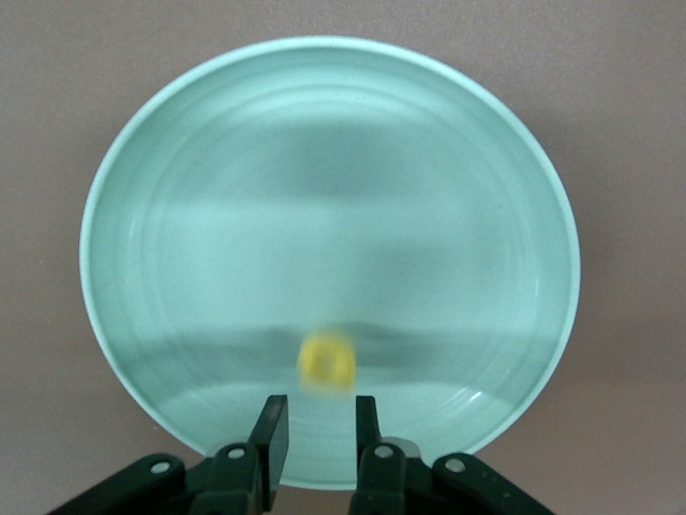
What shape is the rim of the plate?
The rim of the plate is round.

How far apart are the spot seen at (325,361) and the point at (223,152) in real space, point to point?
Around 10.4 cm

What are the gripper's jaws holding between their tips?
Nothing, they look empty

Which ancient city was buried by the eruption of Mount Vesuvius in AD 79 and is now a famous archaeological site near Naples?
The city was Pompeii.

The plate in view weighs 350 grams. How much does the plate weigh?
350 grams

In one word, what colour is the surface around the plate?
Brown

